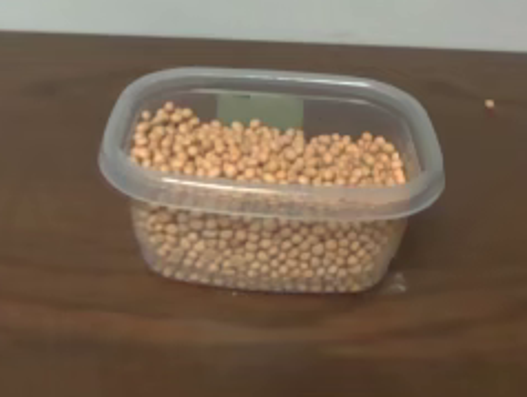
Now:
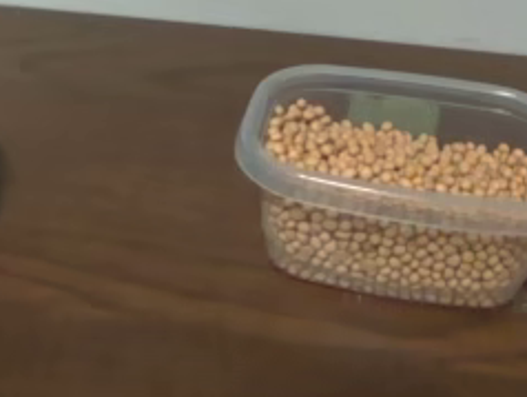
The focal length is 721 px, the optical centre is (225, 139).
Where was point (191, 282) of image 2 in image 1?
[67, 293]
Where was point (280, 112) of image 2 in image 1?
[146, 117]
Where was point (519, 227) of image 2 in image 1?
[375, 211]
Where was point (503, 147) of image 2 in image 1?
[366, 136]
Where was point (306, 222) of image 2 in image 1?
[173, 224]
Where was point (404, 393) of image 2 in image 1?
[276, 381]
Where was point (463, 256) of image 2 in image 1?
[327, 244]
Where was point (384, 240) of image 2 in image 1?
[249, 236]
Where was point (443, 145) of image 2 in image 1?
[310, 138]
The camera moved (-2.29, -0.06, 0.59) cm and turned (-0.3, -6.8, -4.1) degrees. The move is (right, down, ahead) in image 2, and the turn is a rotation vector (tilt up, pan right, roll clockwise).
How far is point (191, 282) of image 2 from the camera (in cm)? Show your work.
In image 1: (67, 293)
Lens distortion: small
Corrected for the turn = (67, 293) rotated by (0.3, 6.8, 4.1) degrees = (145, 278)
Parallax in x = 145 - 191 = -46 px
Pixels from centre = 145 - 225 = -80 px
Depth = (focal length * move right - pixels from centre * move ahead) / parallax = (721 * (-2.29) - (-80) * 0.59) / (-46) = (-1651.09 - (-47.2)) / (-46) = -1603.89 / (-46) = 34.9 cm
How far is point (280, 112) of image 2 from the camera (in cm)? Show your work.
In image 1: (146, 117)
Lens distortion: small
Corrected for the turn = (146, 117) rotated by (0.3, 6.8, 4.1) degrees = (234, 111)
Parallax in x = 234 - 280 = -46 px
Pixels from centre = 234 - 225 = 9 px
Depth = (focal length * move right - pixels from centre * move ahead) / parallax = (721 * (-2.29) - 9 * 0.59) / (-46) = (-1651.09 - 5.31) / (-46) = -1656.4 / (-46) = 36.0 cm
